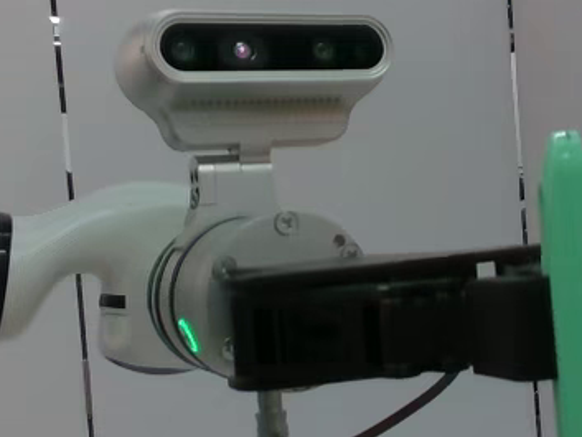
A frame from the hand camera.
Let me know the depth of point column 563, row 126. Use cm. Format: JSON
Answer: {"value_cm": 84.8}
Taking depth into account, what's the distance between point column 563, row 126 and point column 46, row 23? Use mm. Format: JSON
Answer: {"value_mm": 435}
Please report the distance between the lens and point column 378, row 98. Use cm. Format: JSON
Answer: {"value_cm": 87.9}
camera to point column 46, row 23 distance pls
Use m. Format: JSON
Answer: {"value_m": 0.817}
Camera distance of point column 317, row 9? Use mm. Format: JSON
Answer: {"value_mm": 865}
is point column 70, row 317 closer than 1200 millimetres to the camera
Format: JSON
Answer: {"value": true}
